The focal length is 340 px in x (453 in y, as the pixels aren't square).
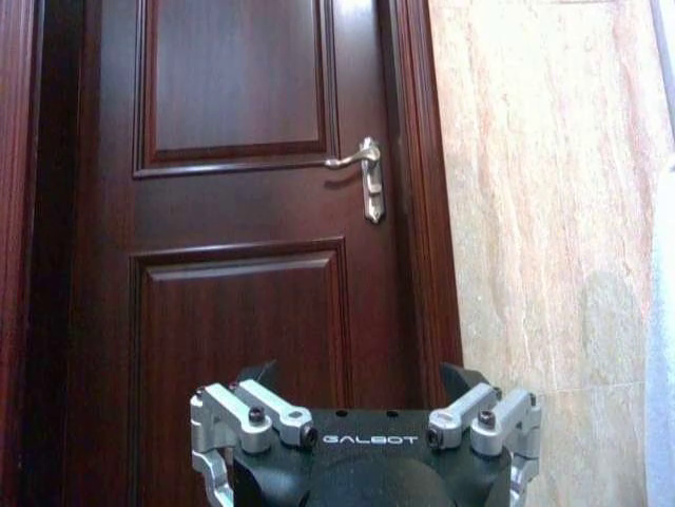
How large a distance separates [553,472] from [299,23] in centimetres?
86.0

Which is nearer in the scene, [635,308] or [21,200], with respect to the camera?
[21,200]

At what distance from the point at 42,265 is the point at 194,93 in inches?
15.09

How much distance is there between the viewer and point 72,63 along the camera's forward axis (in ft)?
2.32

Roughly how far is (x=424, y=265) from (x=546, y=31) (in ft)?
1.54

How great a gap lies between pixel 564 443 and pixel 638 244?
324 millimetres

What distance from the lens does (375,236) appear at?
0.73 metres

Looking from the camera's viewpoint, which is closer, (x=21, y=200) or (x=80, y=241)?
(x=21, y=200)

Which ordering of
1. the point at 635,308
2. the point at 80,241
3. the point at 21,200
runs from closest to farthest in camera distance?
the point at 21,200, the point at 635,308, the point at 80,241

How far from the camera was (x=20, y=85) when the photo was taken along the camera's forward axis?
609 mm

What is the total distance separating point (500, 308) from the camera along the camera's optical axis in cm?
62.9

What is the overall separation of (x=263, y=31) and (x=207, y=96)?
0.17 m

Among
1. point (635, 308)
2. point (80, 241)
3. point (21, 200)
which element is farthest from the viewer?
point (80, 241)

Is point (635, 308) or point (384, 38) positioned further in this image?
point (384, 38)

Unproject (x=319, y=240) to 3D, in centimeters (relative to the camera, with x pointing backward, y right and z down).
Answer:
(-72.7, -4.5, -3.0)

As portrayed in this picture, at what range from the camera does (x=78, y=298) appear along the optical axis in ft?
2.22

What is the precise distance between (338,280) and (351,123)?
26.7cm

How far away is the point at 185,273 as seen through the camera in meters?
0.71

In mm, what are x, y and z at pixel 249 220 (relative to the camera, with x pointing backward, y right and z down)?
(-727, -193, -62)

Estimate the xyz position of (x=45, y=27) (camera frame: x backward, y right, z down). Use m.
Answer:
(-0.649, -0.559, -0.330)

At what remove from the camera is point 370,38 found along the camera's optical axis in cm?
79.3

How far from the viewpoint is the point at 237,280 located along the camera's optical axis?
712mm

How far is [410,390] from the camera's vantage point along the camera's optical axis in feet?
2.19
